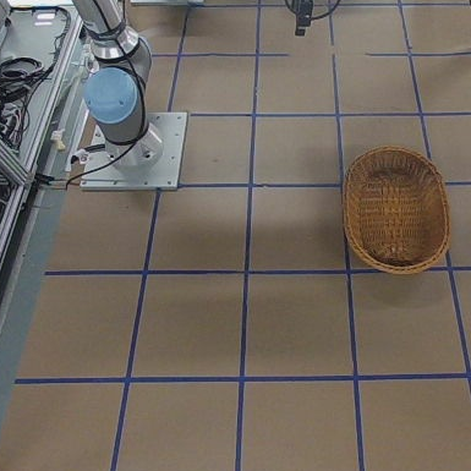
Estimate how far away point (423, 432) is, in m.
0.89
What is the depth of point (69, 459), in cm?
87.3
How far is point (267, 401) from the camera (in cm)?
92.4
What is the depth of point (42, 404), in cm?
92.4
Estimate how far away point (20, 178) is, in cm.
195.6
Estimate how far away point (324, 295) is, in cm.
103.6
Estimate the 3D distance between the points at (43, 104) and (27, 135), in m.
0.19
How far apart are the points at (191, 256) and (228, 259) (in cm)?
9.0
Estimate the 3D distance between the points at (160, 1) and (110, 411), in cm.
128.5
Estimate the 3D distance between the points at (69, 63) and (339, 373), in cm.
221.8
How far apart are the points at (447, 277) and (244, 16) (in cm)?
106.9
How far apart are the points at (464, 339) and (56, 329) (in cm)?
90.1
